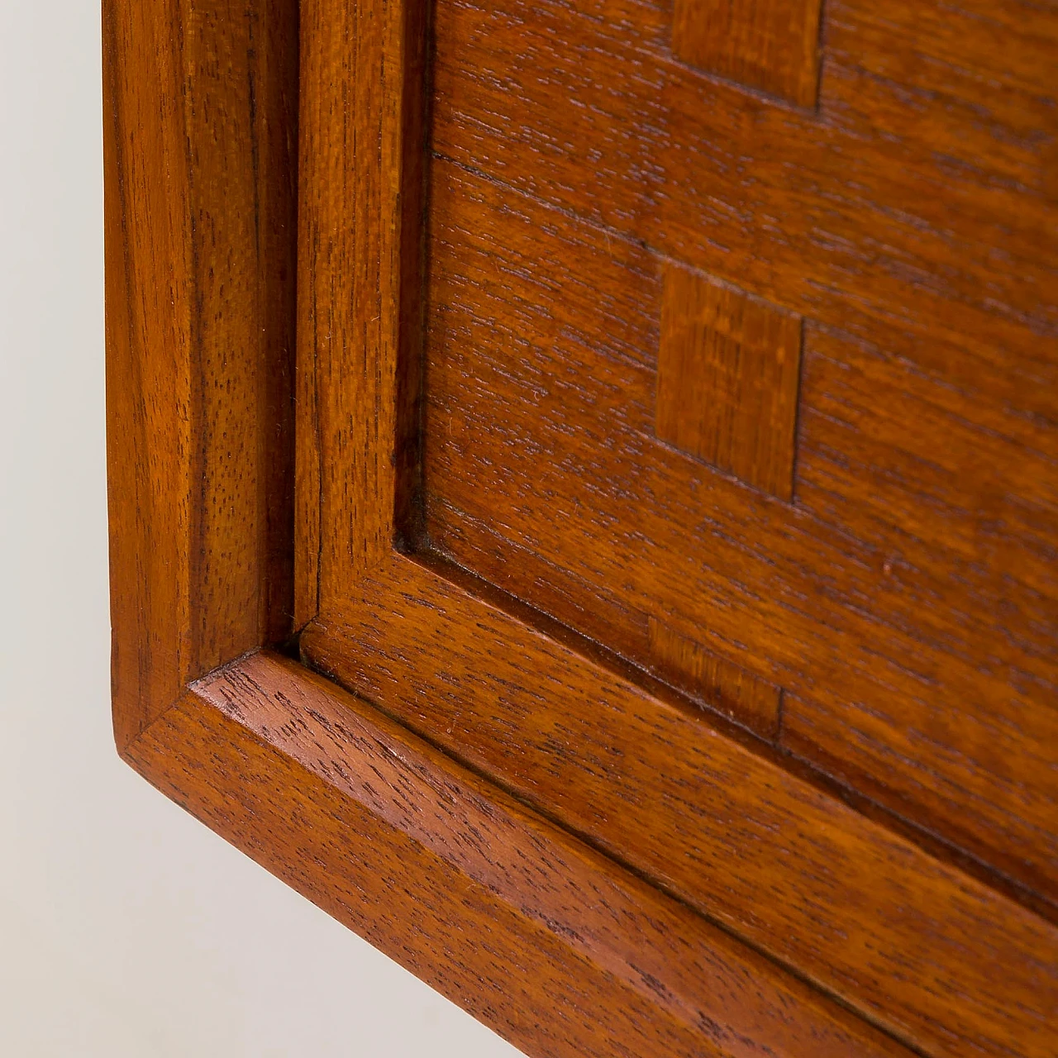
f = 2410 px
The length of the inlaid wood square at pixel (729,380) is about 27 millimetres.
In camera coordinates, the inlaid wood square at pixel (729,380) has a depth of 264 millimetres.
